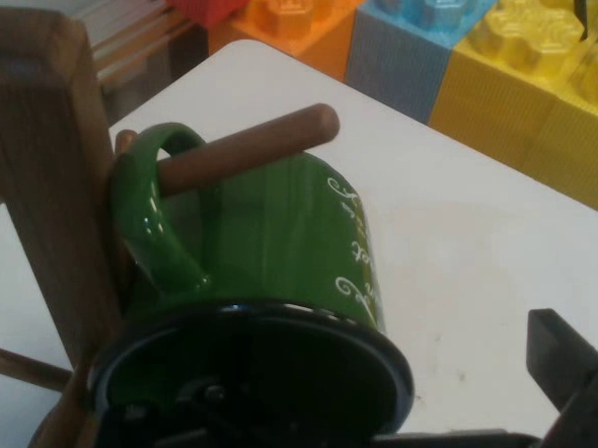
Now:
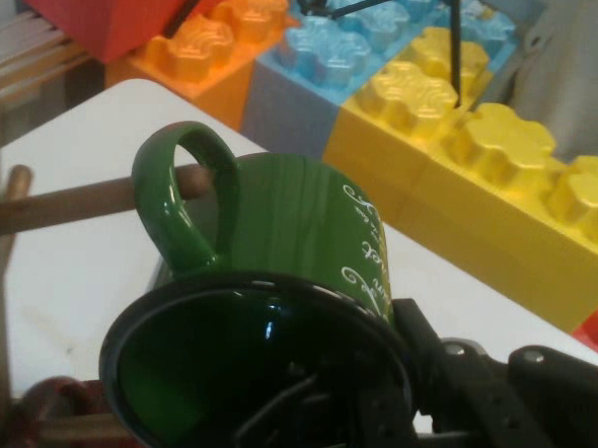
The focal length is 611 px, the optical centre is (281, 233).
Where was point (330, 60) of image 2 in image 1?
[438, 0]
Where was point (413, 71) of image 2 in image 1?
[530, 4]
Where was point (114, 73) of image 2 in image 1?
[217, 38]
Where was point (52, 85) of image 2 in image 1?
[157, 57]
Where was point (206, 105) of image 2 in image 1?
[311, 61]
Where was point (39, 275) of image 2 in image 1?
hidden
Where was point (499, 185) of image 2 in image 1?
out of view
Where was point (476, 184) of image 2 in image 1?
out of view
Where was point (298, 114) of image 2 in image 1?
[405, 62]
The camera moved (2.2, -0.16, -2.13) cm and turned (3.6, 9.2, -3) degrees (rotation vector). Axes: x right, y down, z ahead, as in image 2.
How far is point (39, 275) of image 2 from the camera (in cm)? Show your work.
Match in image 1: hidden, so can't triangulate
Depth ≈ 53.4 cm
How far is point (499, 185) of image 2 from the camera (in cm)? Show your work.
Match in image 1: out of view, so can't triangulate
Depth ≈ 103.0 cm
